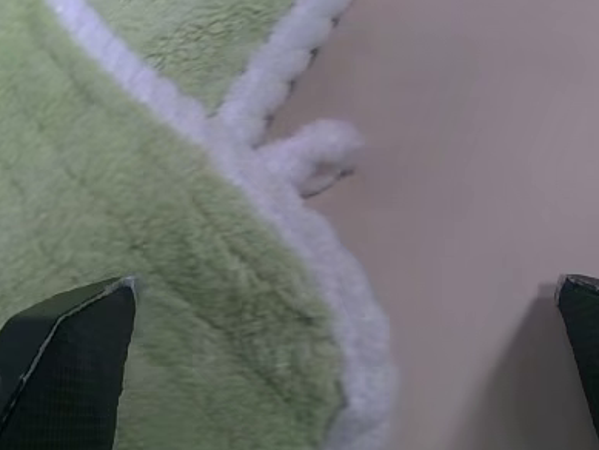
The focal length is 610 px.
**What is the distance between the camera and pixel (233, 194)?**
Roughly 11.3 cm.

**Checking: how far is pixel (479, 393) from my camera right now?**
10.0 cm, roughly.

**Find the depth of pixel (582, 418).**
9.6 cm, roughly.

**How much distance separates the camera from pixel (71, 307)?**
It's roughly 7.8 cm from the lens.

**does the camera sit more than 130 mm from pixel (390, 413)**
no

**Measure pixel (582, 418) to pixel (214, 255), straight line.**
It comes to 6.7 cm.

